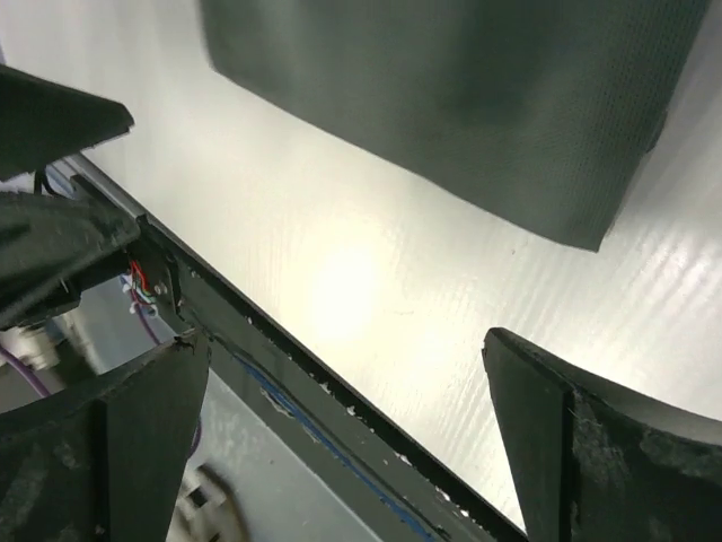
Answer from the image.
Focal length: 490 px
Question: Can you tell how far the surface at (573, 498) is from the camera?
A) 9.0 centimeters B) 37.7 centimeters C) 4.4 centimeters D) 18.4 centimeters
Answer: A) 9.0 centimeters

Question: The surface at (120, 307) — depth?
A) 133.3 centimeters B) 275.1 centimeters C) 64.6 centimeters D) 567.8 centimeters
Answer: C) 64.6 centimeters

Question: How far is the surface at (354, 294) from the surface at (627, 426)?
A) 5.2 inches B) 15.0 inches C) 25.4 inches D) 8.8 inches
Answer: D) 8.8 inches

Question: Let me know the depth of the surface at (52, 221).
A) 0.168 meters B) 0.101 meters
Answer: A) 0.168 meters

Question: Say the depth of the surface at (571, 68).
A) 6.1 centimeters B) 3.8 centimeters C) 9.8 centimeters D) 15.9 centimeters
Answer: D) 15.9 centimeters

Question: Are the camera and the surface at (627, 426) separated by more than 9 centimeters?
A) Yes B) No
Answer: B) No

